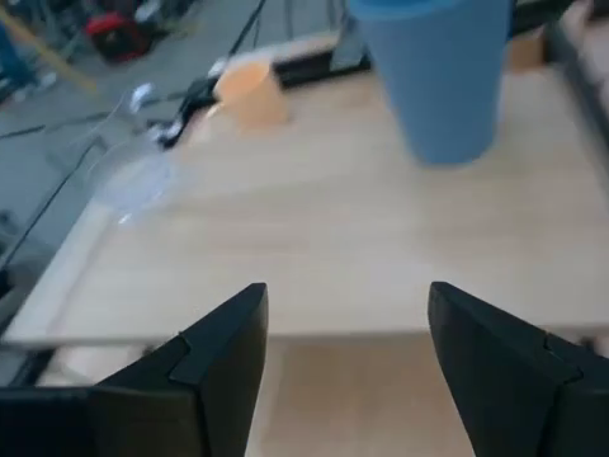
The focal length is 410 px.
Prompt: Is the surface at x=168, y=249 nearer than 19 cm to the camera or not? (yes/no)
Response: No

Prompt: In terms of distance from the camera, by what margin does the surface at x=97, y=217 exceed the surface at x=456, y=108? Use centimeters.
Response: 15

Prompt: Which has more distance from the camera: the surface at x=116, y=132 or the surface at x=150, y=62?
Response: surface at x=150, y=62

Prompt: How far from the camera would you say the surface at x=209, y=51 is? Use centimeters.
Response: 325

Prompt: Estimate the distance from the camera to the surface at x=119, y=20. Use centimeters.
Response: 353

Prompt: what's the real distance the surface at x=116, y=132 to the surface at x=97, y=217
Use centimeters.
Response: 10

